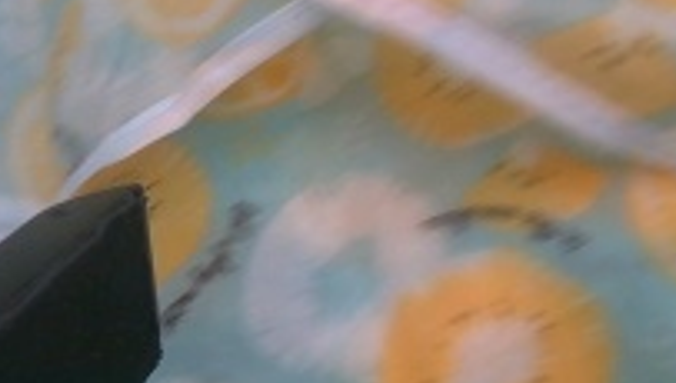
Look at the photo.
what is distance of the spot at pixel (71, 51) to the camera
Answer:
21.3 centimeters
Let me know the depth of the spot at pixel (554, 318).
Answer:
14.0 centimeters
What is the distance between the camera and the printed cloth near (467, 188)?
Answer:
15.8 centimeters
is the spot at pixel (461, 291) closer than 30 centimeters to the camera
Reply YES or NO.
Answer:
YES
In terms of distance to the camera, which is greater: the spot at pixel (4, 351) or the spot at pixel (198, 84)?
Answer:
the spot at pixel (198, 84)
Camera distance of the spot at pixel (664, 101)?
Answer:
15.4 centimeters
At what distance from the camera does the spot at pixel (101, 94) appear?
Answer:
19.9 centimeters
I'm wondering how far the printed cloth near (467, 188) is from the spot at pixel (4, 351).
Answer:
10.9 centimeters
